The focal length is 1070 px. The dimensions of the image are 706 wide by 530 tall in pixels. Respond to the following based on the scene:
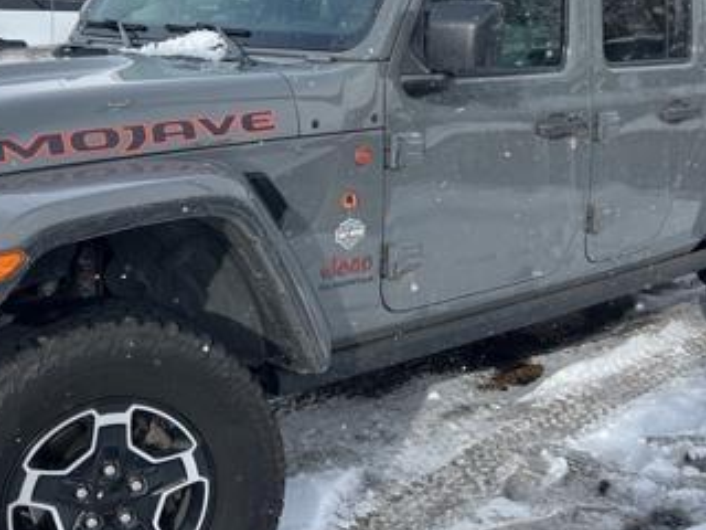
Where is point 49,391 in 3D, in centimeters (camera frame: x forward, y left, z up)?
(245, 70, -29)

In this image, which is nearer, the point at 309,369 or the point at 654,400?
the point at 309,369

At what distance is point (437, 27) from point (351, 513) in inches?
62.1

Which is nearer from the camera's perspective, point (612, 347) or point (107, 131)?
point (107, 131)

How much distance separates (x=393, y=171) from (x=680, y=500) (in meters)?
1.51

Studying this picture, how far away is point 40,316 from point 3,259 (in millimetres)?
383

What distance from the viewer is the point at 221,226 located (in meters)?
2.71

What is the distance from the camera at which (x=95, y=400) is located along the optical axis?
2.53 meters

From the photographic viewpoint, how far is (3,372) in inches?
94.8

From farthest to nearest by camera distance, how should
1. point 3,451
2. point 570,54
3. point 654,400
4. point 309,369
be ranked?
1. point 654,400
2. point 570,54
3. point 309,369
4. point 3,451

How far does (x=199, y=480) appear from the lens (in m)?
2.74

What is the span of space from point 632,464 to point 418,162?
57.8 inches

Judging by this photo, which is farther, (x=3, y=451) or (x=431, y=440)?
(x=431, y=440)

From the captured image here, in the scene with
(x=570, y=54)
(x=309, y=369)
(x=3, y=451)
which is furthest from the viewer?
(x=570, y=54)

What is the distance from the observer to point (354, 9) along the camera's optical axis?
3.30 m

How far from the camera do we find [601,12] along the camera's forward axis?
13.0ft

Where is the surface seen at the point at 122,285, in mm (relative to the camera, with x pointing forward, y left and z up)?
(2924, 636, -58)

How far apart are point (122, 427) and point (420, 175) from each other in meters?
1.26

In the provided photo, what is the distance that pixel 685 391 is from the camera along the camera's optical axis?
15.5ft

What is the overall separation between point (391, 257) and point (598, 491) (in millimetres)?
1162

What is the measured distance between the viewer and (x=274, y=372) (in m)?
3.23

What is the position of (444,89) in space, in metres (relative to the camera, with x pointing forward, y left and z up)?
(3.34, -0.28, 0.55)

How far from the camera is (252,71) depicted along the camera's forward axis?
3056 mm
